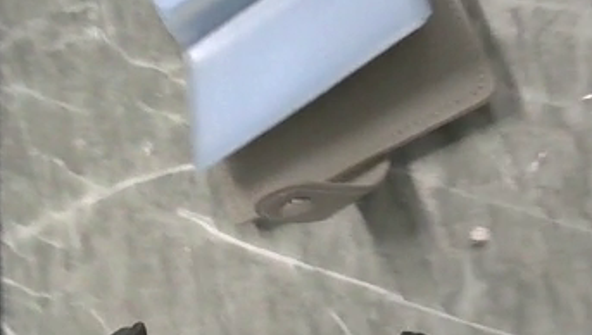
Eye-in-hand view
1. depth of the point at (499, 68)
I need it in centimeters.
Approximately 25 cm.
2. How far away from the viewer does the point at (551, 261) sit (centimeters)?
Approximately 23 cm.
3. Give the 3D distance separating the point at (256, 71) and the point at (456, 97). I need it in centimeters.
Approximately 7 cm.
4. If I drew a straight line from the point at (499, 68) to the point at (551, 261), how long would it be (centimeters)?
Approximately 6 cm.
